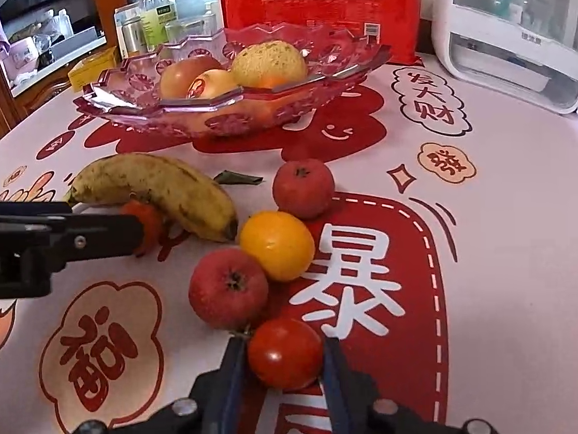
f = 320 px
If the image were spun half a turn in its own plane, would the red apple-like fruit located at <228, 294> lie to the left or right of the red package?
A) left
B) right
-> B)
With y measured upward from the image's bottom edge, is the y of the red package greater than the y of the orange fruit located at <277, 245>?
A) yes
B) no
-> A)
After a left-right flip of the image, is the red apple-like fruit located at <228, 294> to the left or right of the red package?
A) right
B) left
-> A)
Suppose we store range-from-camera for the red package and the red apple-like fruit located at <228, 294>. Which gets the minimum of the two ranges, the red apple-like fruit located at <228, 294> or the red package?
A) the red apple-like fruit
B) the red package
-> A)
